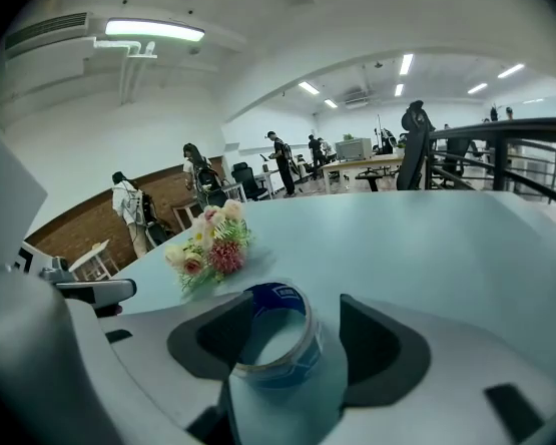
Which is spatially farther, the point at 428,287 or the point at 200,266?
the point at 200,266

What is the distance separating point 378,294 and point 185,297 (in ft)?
0.91

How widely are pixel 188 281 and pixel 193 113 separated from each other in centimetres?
362.9

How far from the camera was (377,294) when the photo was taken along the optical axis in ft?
0.45

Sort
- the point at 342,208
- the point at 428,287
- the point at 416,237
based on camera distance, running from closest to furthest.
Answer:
the point at 428,287 < the point at 416,237 < the point at 342,208

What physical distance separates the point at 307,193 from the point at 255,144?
6.507ft

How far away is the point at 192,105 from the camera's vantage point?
2.49 metres

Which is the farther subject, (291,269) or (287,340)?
(291,269)

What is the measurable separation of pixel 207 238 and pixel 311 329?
19.2cm

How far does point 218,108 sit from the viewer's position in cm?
285.7

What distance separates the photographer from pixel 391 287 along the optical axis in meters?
0.14

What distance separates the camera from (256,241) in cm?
34.3

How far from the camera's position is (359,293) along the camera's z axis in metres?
0.15

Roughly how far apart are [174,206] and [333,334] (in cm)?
302.8

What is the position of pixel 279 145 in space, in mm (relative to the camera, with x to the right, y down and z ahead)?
(-1, -1911, 3563)

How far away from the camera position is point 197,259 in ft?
0.72

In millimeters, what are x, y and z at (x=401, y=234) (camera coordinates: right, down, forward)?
(210, 20, 212)

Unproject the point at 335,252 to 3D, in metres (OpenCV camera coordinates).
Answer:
(0.091, 0.048, 0.229)

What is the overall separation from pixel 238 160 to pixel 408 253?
387.8 cm

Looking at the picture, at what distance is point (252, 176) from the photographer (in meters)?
3.52

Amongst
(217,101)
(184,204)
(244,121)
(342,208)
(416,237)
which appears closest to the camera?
(416,237)

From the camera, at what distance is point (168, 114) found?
2203 mm

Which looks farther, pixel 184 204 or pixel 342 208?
pixel 184 204
